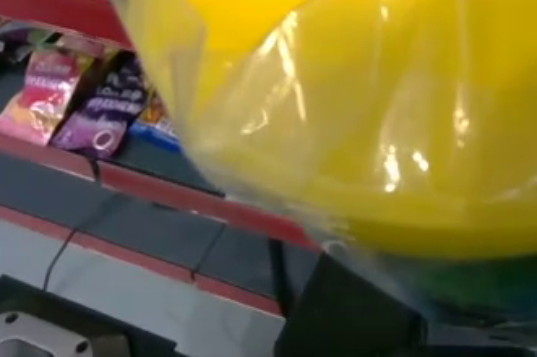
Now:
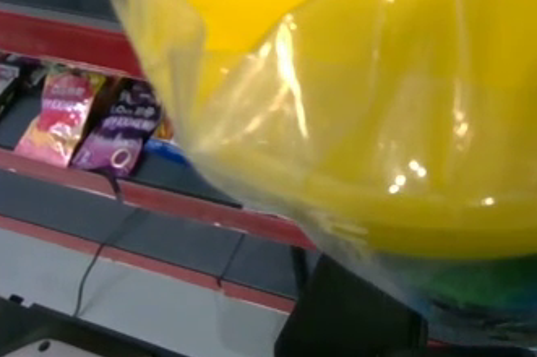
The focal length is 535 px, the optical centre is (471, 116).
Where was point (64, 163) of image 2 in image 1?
[43, 141]
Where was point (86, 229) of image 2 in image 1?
[59, 214]
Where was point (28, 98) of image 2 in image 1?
[11, 73]
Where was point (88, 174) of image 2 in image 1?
[68, 154]
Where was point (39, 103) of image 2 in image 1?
[23, 79]
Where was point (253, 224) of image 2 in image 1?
[234, 214]
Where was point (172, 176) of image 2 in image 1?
[155, 160]
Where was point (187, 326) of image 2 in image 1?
[156, 319]
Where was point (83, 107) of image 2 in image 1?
[68, 87]
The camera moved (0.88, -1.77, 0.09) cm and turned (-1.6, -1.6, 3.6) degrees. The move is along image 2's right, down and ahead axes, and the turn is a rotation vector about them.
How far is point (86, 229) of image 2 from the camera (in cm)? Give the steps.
In image 1: (59, 214)
Lens distortion: small
Corrected for the turn = (59, 214) rotated by (1.6, 1.6, -3.6) degrees = (91, 221)
Parallax in y = 221 - 229 = -8 px, too small to triangulate
Estimated depth: about 122.3 cm
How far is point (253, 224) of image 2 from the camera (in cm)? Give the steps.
In image 1: (234, 214)
Lens distortion: small
Corrected for the turn = (234, 214) rotated by (1.6, 1.6, -3.6) degrees = (259, 212)
Parallax in y = 212 - 224 = -12 px
Pixels from centre = 212 - 116 = 96 px
Depth = (focal length * move down - pixels from centre * move ahead) / parallax = (535 * (-1.77) - 96 * 0.09) / (-12) = (-946.95 - 8.64) / (-12) = -955.59 / (-12) = 79.6 cm
